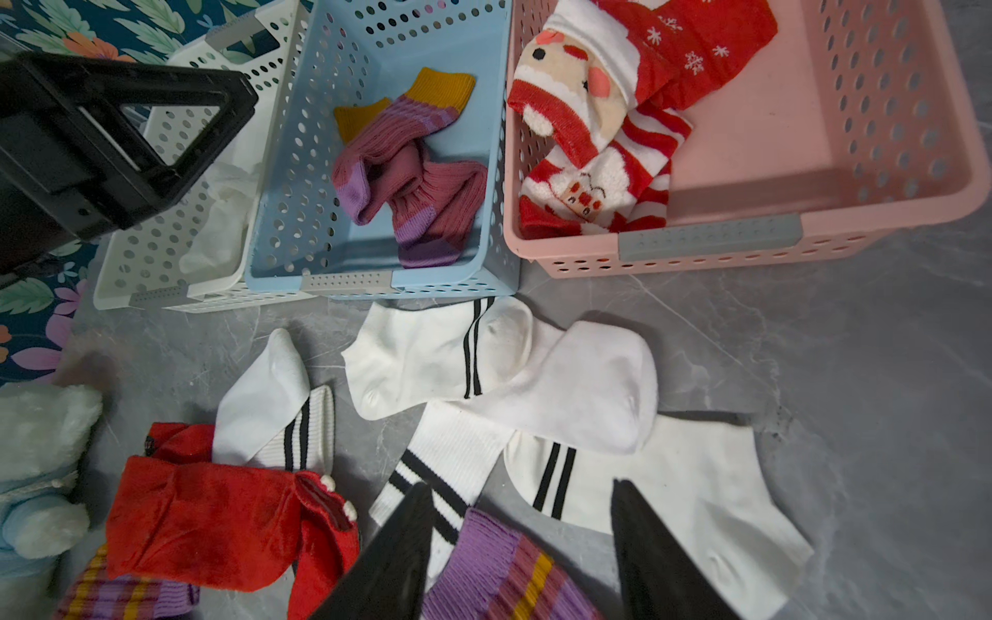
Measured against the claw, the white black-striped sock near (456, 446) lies left.
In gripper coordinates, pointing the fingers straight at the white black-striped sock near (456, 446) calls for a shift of 4.4 cm left and 12.6 cm down.
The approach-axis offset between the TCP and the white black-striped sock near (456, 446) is 13.1 cm.
